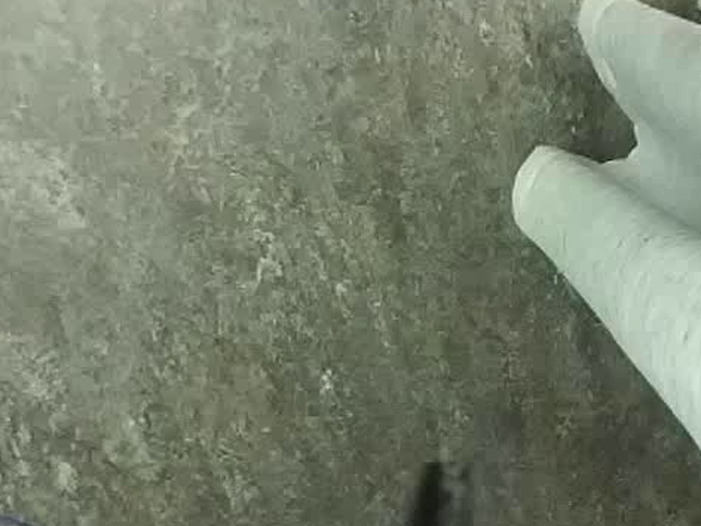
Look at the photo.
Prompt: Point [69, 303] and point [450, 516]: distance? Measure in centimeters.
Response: 137

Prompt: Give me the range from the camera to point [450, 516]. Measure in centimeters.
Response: 14

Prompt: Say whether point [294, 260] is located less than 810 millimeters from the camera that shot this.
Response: no

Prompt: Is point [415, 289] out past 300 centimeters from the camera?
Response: no

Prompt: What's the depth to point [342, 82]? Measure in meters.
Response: 1.37

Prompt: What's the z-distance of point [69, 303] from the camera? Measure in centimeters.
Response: 146

